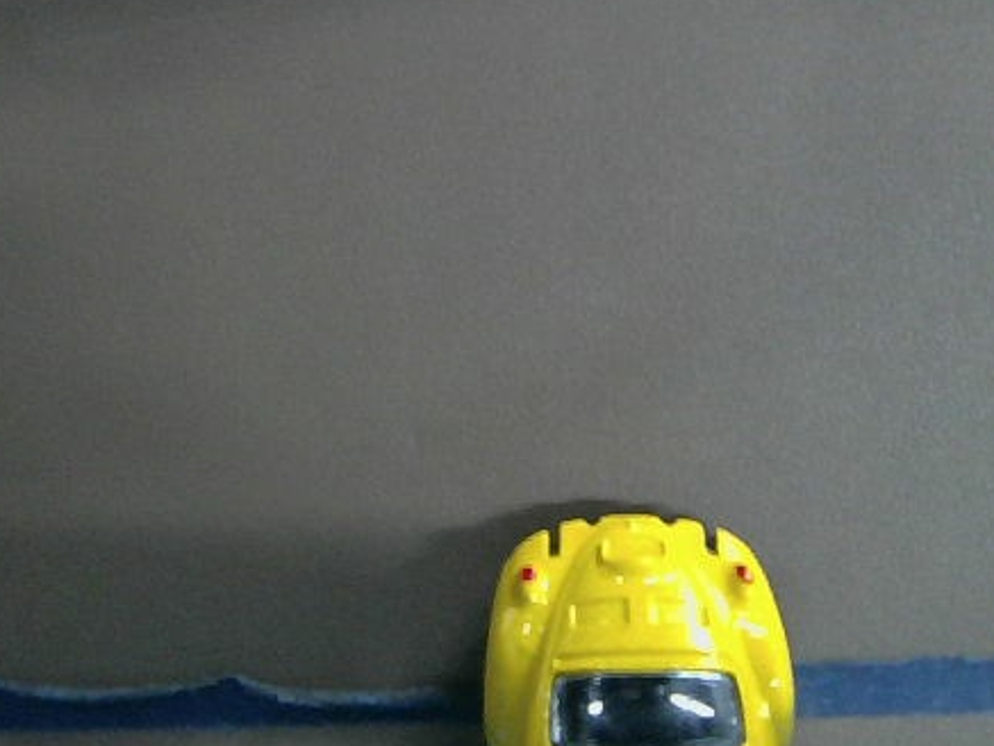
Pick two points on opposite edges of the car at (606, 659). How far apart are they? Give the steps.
Actual span ≈ 4.5 cm
Endpoints: (487, 659), (790, 659)
Span in pixels = 790 - 487 = 303 px
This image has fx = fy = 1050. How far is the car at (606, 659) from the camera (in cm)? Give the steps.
Distance = focal length · actual span / span in pixels = 1050 · 4.5 / 303 = 15.6 cm
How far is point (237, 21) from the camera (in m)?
0.178
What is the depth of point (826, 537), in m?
0.177
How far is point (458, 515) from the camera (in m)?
0.178
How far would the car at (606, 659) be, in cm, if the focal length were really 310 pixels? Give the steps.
Distance = focal length · actual span / span in pixels = 310 · 4.5 / 303 = 4.6 cm
